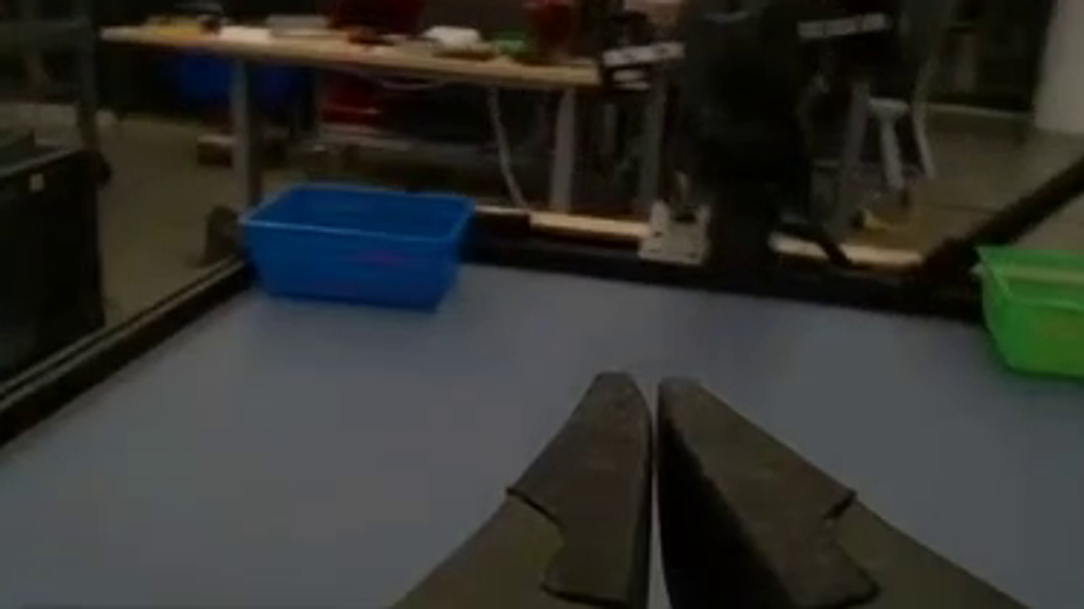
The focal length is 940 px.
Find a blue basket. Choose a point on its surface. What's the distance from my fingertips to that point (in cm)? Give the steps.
Where the fingertips would meet: at (662, 429), depth ≈ 11.0 cm
Blue basket: at (346, 242), depth ≈ 64.3 cm
Ahead = object depth − fingertip depth = 64.3 − 11.0 = 53.3 cm
Right of the fingertips ≈ -16.7 cm
Down from the fingertips ≈ -3.5 cm
Total distance = √(ahead² + right² + down²) = √(53.3² + (-16.7)² + (-3.5)²) = 56.0 cm
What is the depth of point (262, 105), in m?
3.58
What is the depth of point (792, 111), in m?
0.67
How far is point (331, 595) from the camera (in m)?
0.37
